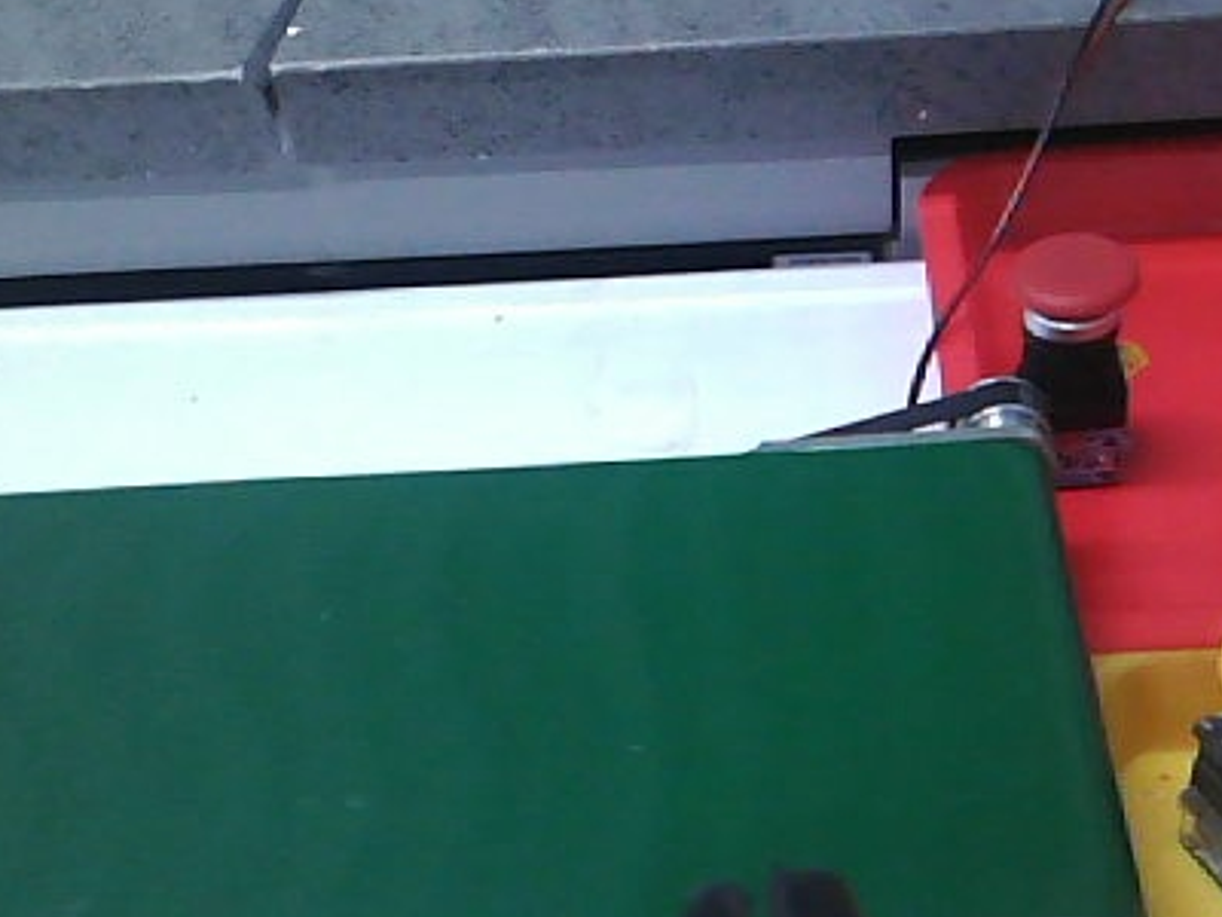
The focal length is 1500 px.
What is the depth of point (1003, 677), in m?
0.34
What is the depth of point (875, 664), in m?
0.35
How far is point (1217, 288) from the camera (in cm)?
55.3
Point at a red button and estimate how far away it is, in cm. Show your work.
Pixel: (1076, 279)
Endpoints: (1015, 276), (1137, 276)
Size in pixels = 1137 - 1015 = 122 px
True size ≈ 3.4 cm
Depth = focal length * true size / size in pixels = 1500 * 3.4 / 122 = 41.8 cm
